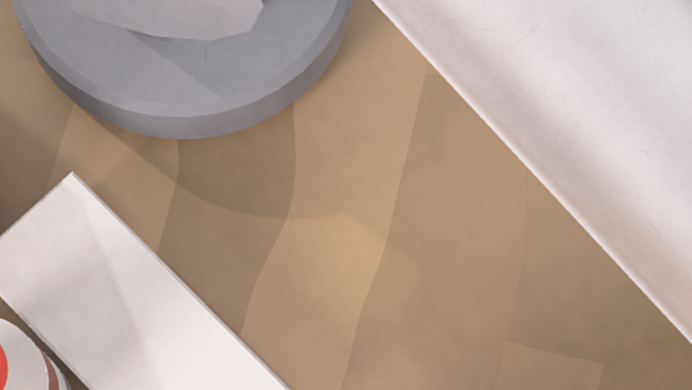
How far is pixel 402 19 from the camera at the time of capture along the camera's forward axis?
346 mm

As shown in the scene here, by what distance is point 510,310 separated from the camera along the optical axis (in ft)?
1.817

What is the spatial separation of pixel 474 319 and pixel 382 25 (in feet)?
0.429

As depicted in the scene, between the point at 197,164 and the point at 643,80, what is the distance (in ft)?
0.885

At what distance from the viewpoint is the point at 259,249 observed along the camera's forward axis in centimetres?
55.7

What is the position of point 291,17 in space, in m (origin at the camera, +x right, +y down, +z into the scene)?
(-0.022, -0.070, 0.548)

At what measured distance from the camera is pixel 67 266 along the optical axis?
1.703ft

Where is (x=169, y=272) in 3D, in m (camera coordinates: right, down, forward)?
(-0.066, 0.029, 0.520)

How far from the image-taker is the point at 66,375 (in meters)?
0.540

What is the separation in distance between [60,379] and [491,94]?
0.236 metres

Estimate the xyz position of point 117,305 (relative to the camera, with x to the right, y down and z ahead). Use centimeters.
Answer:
(-8.5, 4.1, 51.6)

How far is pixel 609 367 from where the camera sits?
549 millimetres

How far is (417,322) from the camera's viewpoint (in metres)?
0.551

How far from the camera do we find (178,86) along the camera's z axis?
1.765 feet

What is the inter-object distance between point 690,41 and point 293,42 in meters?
0.240

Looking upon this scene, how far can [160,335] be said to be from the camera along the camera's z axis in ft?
1.684

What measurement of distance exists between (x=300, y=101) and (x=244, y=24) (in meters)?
0.121
